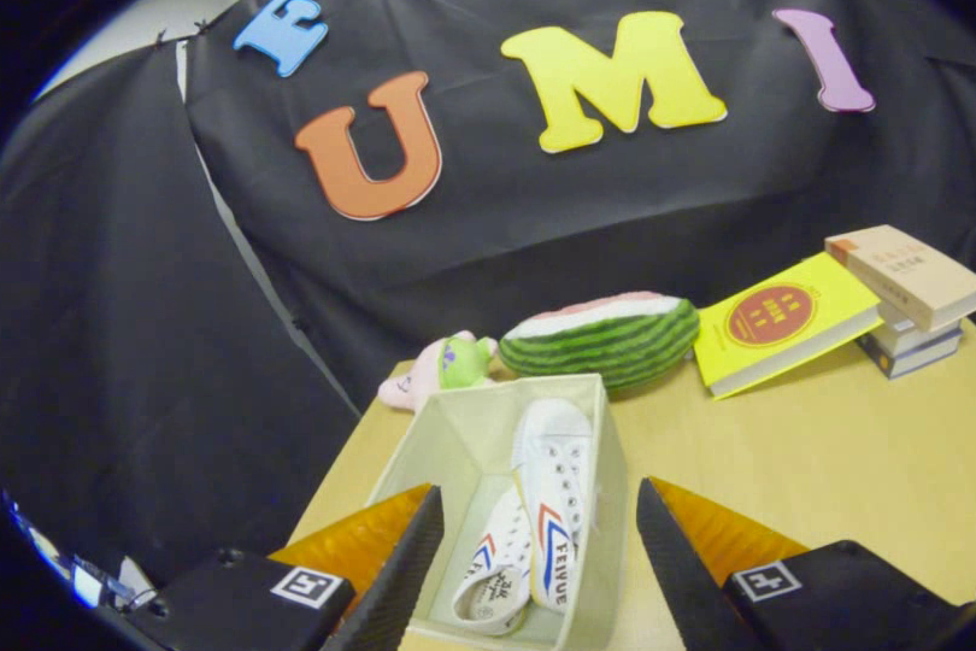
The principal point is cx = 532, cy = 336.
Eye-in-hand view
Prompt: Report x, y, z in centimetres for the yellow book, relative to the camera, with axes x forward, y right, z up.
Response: (45.5, 37.2, 3.0)

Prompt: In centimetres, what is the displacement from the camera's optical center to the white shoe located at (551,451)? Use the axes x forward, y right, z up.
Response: (31.9, 1.6, -11.6)

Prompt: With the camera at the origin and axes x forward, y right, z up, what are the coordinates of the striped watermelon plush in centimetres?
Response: (50.2, 11.6, -0.5)

